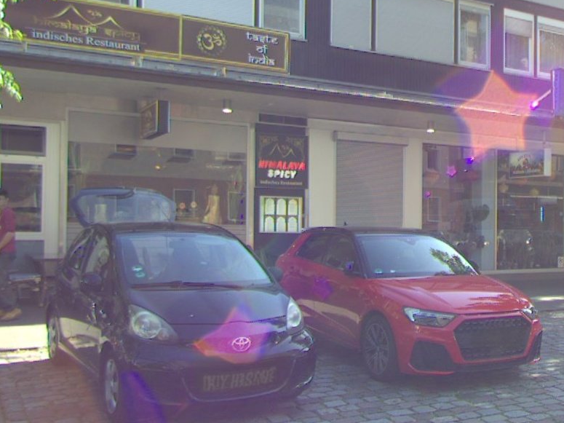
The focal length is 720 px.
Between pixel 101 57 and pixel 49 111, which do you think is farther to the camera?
pixel 49 111

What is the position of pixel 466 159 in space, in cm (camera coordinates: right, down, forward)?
(456, -123, 1726)

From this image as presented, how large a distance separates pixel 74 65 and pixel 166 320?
21.7 ft

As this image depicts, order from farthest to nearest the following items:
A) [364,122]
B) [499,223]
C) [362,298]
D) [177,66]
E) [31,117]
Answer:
[499,223] → [364,122] → [177,66] → [31,117] → [362,298]

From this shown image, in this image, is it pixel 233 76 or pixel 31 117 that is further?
pixel 31 117

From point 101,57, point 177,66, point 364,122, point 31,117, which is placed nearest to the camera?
point 101,57

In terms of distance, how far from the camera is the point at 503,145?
17311mm

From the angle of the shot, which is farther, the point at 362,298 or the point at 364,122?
the point at 364,122

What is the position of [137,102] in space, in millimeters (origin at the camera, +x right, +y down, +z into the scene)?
(-2554, -1910, 13619)

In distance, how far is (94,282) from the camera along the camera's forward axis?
6.28 m

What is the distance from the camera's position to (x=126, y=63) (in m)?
11.4

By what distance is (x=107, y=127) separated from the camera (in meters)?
13.4

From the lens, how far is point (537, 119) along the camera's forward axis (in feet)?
48.4

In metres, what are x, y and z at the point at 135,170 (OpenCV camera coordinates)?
(-3.91, -1.08, 20.60)

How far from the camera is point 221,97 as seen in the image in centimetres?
1310

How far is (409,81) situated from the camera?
15852mm

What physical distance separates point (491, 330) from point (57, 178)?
8.89m

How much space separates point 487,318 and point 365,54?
9.94 metres

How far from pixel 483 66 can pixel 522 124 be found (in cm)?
192

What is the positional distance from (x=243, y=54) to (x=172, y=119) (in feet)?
7.57

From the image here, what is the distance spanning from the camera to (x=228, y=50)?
1211cm

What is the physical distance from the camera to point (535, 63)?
18092 mm

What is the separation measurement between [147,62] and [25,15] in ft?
5.70
